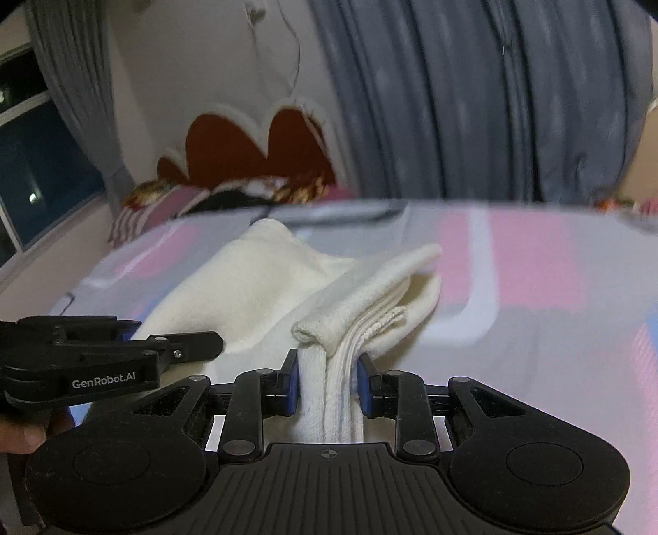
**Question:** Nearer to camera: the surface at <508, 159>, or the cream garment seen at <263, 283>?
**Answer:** the cream garment seen at <263, 283>

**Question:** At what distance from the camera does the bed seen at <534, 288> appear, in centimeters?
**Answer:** 21.9 centimeters

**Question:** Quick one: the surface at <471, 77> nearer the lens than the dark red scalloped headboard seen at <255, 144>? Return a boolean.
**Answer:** true

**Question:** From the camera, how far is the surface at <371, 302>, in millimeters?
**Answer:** 157 millimeters

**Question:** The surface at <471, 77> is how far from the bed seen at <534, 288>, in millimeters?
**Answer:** 1031 millimeters

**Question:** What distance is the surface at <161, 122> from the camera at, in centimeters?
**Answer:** 154.1 centimeters

